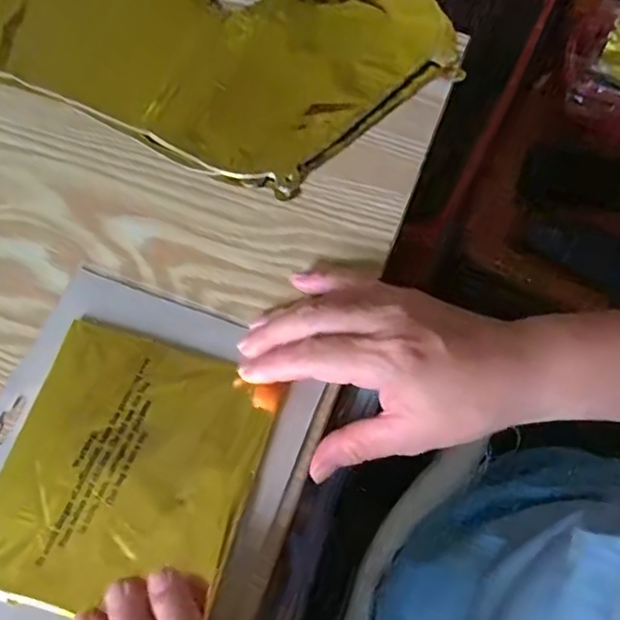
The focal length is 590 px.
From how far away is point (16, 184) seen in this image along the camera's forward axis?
38.0cm

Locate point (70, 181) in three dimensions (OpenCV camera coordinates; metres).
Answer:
(-0.159, -0.085, 0.384)

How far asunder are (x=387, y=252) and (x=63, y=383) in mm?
203

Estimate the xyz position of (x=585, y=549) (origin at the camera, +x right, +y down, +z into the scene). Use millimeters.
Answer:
(143, 125, 311)

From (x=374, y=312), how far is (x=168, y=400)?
11.9 centimetres

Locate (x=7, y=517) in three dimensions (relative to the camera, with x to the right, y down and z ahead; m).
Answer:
(-0.152, 0.104, 0.283)

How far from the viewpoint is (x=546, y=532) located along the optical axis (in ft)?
1.161

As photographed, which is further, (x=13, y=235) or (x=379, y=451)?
(x=13, y=235)

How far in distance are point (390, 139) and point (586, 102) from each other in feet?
1.650

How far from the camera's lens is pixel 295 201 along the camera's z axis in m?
0.376

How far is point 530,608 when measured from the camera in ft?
1.051

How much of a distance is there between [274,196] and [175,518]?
0.204 meters

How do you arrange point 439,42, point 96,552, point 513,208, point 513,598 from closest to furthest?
point 96,552
point 513,598
point 439,42
point 513,208

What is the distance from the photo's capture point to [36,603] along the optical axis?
0.873 ft

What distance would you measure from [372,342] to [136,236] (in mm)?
175

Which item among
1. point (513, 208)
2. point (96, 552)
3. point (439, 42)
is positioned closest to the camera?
point (96, 552)

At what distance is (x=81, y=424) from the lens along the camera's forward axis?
30.1cm

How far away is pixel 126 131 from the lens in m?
0.399

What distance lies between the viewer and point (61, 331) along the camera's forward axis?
33.1 centimetres

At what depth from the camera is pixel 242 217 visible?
37.2cm

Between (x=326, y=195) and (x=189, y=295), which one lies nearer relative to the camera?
(x=189, y=295)

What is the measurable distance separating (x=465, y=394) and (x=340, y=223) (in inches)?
5.59

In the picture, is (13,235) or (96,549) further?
(13,235)
